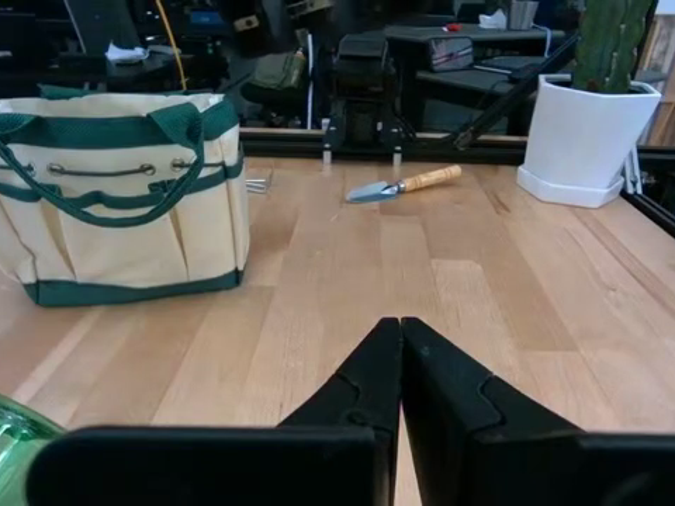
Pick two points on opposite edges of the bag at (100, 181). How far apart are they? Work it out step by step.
Actual span ≈ 15.8 cm
Opposite edges: (96, 94), (107, 302)
Apparent span = √((107 − 96)² + (302 − 94)²) = 208 px
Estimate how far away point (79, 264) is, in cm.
33.9
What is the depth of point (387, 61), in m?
0.651
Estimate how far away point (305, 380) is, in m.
0.305
